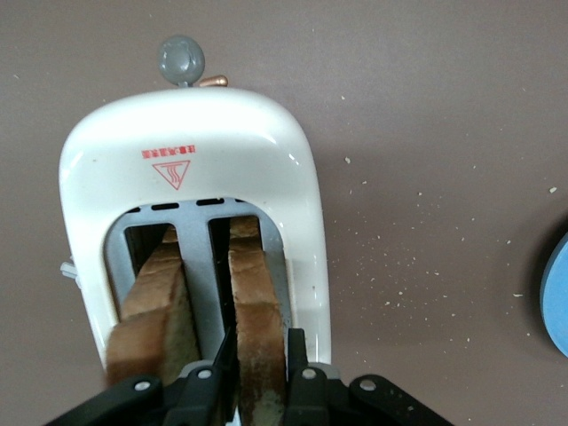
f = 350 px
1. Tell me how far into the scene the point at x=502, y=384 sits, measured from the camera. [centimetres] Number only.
38.3
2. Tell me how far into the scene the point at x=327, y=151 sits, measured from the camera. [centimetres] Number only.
31.6
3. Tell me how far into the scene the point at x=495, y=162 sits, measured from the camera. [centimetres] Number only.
31.7
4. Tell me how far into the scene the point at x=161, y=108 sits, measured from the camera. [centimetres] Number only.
15.5
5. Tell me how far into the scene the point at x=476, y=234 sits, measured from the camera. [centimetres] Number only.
33.6
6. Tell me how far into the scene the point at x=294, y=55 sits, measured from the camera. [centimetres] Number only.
29.4
